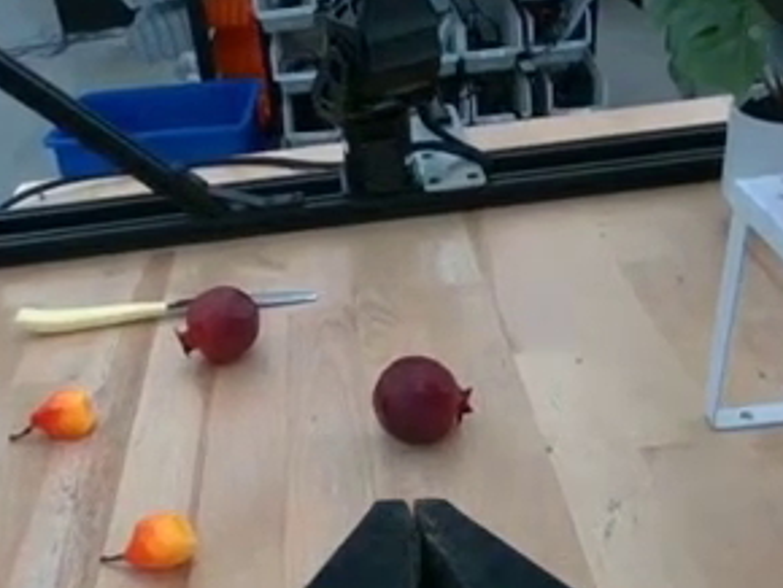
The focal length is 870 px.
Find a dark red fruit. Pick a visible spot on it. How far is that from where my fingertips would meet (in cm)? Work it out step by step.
Where the fingertips would meet: pixel (402, 532), depth ≈ 10.9 cm
Dark red fruit: pixel (419, 397), depth ≈ 46.3 cm
Ahead = object depth - fingertip depth = 46.3 - 10.9 = 35.4 cm
Right of the fingertips ≈ 4.3 cm
Down from the fingertips ≈ -1.1 cm
Total distance = sqrt(ahead^2 + right^2 + down^2) = sqrt(35.4^2 + 4.3^2 + (-1.1)^2) = 35.7 cm
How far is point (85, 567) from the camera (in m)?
0.44
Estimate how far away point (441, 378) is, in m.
0.47
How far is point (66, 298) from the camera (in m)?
0.67
